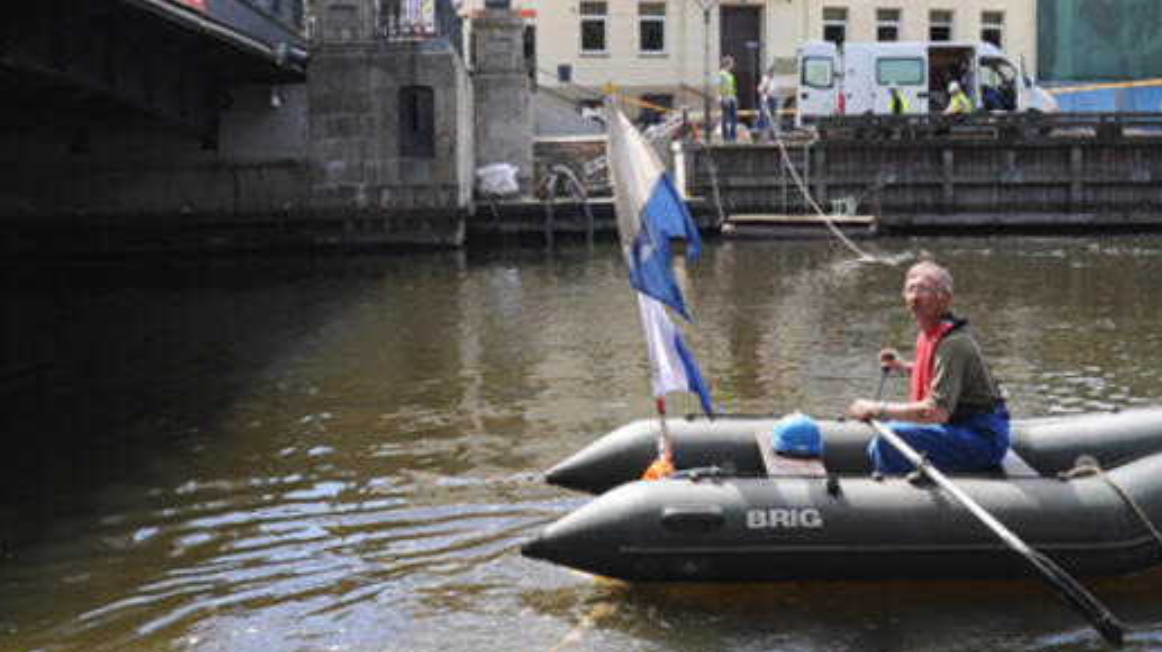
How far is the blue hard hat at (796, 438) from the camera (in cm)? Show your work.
Endpoints: (771, 437), (822, 437)
Physical size ≈ 27.8 cm
Apparent size = 822 - 771 = 51 px
Focal length ≈ 1360 px
Depth = focal length · physical size / apparent size = 1360 · 27.8 / 51 = 741.3 cm
